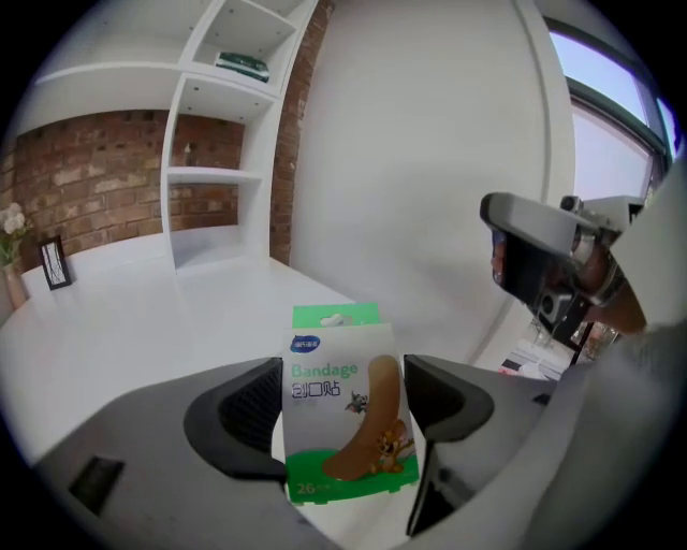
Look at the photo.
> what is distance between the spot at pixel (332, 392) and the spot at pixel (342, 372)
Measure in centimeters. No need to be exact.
Going straight from the spot at pixel (332, 392) to the spot at pixel (342, 372) covers 1 cm.
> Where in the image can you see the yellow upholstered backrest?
I can't answer that: there isn't a yellow upholstered backrest in the photo.
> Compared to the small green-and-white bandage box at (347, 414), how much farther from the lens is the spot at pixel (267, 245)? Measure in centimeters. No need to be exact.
The additional distance from the camera to the spot at pixel (267, 245), beyond the small green-and-white bandage box at (347, 414), is 45 cm.
